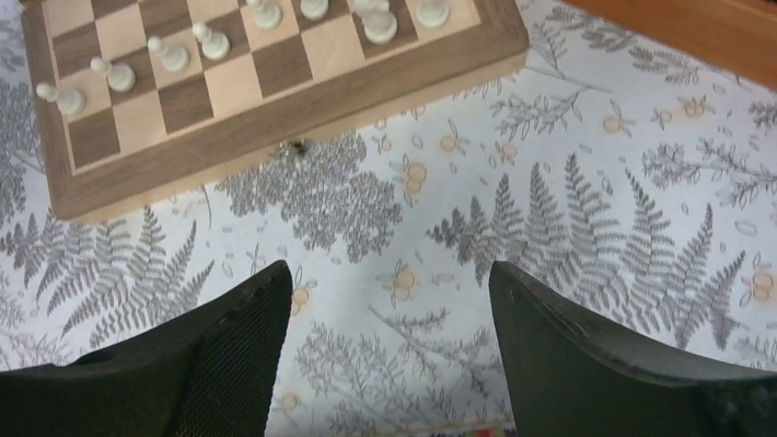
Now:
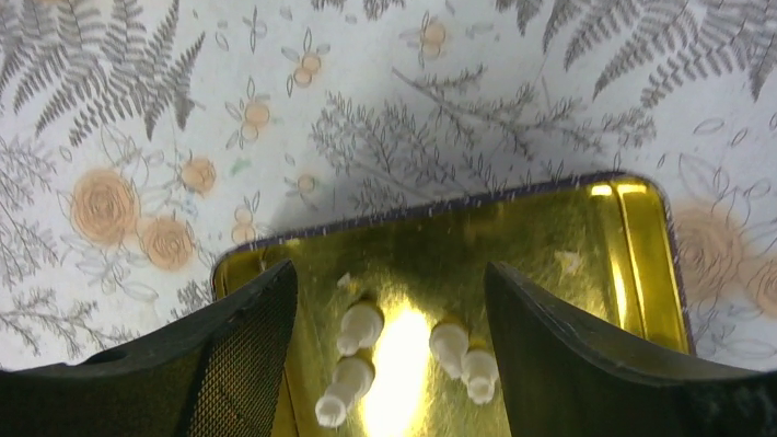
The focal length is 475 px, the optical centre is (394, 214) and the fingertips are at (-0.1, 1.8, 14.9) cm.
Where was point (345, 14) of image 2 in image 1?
[331, 256]
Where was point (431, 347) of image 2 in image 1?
out of view
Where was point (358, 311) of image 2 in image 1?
out of view
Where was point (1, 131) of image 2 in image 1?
[33, 330]
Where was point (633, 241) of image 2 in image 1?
out of view
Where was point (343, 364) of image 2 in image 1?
out of view
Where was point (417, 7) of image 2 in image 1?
[391, 255]
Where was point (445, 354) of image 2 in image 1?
out of view
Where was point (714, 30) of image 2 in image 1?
[642, 293]
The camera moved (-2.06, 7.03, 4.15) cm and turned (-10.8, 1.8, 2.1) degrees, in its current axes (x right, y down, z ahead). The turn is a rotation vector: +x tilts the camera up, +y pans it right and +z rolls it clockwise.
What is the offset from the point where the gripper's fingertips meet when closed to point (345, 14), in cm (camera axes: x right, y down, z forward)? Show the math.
In image 1: (331, 256)
Lens distortion: small
With the camera's turn undone = (331, 256) rotated by (10.8, -1.8, -2.1) degrees = (316, 169)
Parallax in y = 169 − 14 = 155 px
Pixels from centre = 169 − 214 = -45 px
Depth = (focal length × move down − pixels from centre × move ahead) ÷ parallax = (475 × 7.03 − (-45) × 4.15) ÷ 155 = (3339.25 − (-186.75)) ÷ 155 = 3526 ÷ 155 = 22.7 cm
Right of the camera = (x − centre x) × depth ÷ focal length = (345 − 394) × 22.7 ÷ 475 = -2.3 cm
Down from the camera = (y − centre y) × depth ÷ focal length = (14 − 214) × 22.7 ÷ 475 = -9.6 cm
Offset = (right, down, depth) − fingertips = (-2.3, -9.6, 22.7) − (-0.1, 1.8, 14.9) = (-2.2, -11.4, 7.8) cm
Would closing now pinch that exact spot? no
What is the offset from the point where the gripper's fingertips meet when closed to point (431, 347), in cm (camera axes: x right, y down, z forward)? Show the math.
In image 1: out of view, so can't triangulate
Estimated depth ≈ 21.3 cm
Right of the camera = (x − centre x) × depth ÷ focal length = (431 − 394) × 21.3 ÷ 475 = 1.7 cm
Down from the camera = (y − centre y) × depth ÷ focal length = (347 − 214) × 21.3 ÷ 475 = 6.0 cm
Offset = (right, down, depth) − fingertips = (1.7, 6.0, 21.3) − (-0.1, 1.8, 14.9) = (1.8, 4.2, 6.4) cm
Would closing now pinch that exact spot? no
